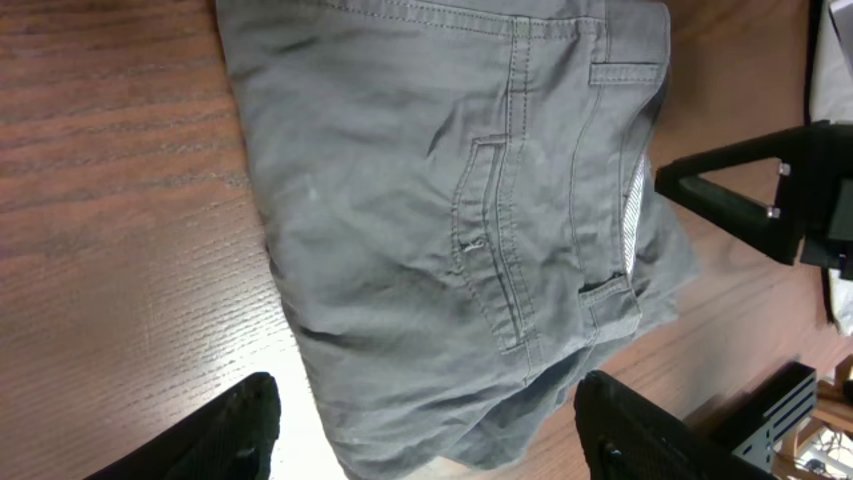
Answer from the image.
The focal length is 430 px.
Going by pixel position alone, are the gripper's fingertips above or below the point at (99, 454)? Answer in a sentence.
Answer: The gripper's fingertips appear above the point at (99, 454) in the photo.
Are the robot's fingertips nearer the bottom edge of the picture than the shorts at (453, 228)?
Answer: Yes.
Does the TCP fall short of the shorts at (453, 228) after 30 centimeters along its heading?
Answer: No.
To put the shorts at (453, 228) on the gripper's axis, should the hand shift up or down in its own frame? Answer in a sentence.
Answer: Move the gripper down.
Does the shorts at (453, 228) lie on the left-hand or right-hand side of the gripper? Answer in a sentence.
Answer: I'd say right.
